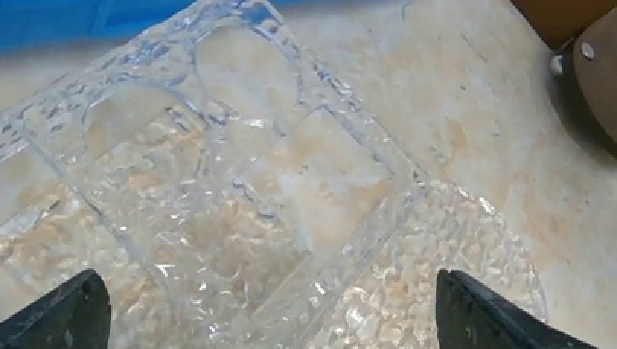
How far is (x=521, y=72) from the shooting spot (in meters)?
0.448

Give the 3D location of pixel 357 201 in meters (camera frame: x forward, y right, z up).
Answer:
(0.320, 0.023, -0.013)

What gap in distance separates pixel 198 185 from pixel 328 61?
0.115 m

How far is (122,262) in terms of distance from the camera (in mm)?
244

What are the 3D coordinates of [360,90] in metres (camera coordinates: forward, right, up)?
(0.355, 0.027, 0.044)

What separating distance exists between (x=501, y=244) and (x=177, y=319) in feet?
0.634

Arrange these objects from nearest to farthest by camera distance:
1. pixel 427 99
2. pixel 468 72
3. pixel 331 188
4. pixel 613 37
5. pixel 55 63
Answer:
1. pixel 55 63
2. pixel 331 188
3. pixel 427 99
4. pixel 468 72
5. pixel 613 37

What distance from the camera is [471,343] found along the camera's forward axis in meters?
0.122

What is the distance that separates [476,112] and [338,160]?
0.119 m

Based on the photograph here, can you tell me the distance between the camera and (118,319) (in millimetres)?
233

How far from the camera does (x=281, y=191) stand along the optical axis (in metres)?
0.298

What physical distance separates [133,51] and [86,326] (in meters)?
0.095

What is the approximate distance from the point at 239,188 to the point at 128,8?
3.44 inches

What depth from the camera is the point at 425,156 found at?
1.186ft

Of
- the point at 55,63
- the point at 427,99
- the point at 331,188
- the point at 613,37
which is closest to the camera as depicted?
the point at 55,63

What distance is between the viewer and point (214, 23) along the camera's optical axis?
0.210m

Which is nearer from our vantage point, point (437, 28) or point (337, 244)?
point (337, 244)

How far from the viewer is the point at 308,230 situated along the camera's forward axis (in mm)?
296

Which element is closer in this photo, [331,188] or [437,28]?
[331,188]

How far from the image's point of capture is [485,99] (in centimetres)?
41.2

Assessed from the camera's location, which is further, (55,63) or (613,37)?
(613,37)

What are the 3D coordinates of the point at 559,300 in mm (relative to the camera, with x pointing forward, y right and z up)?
(369, 138, -70)

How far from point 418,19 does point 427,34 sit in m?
0.011
